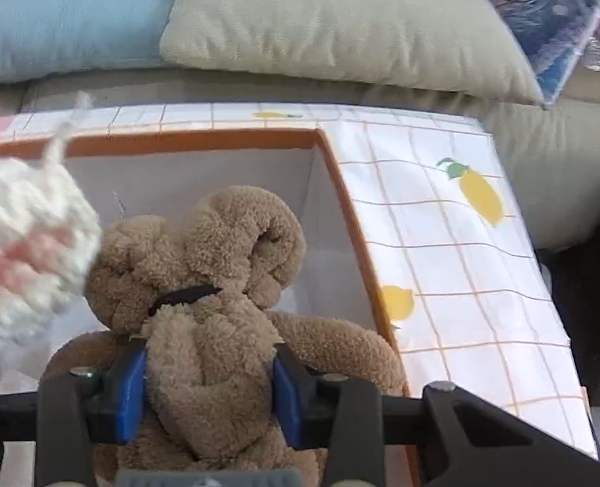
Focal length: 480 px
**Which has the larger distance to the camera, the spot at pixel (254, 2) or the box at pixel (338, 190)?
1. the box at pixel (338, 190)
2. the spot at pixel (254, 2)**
2

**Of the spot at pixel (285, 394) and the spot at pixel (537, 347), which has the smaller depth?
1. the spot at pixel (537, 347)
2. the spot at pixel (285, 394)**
2

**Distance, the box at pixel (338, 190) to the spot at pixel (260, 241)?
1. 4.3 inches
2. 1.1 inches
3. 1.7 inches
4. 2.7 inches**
1

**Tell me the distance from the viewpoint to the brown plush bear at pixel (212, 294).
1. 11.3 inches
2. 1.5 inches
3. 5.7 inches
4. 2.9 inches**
3

